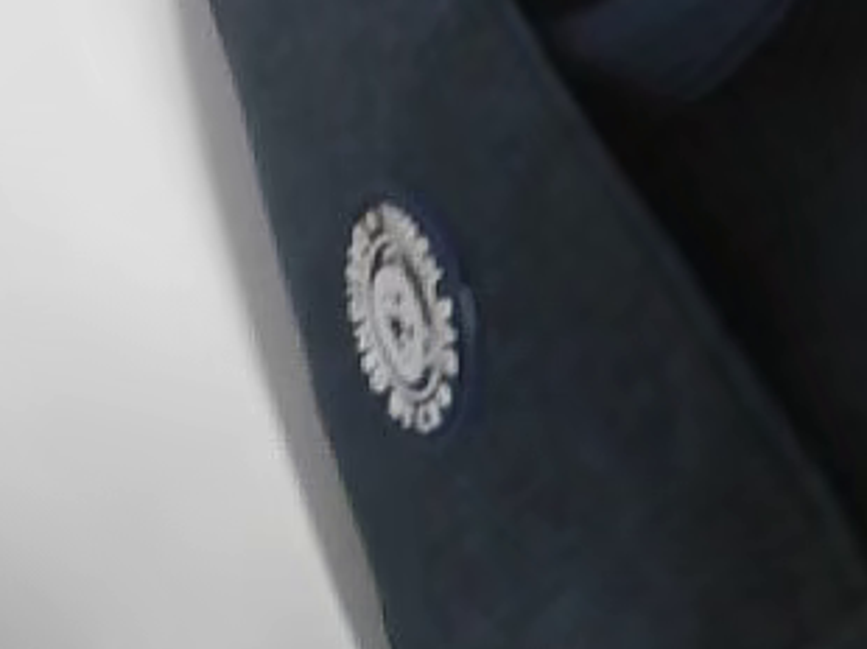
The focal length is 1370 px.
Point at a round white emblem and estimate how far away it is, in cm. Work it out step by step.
Position in the image: (406, 323)
Endpoints: (377, 201), (435, 432)
Span in the image = √((435 − 377)² + (432 − 201)²) = 238 px
Actual span ≈ 3.8 cm
Depth = focal length × actual span ÷ span in the image = 1370 × 3.8 ÷ 238 = 21.9 cm
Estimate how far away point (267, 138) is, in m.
0.254
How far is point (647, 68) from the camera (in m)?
0.161
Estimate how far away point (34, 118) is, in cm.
29.4
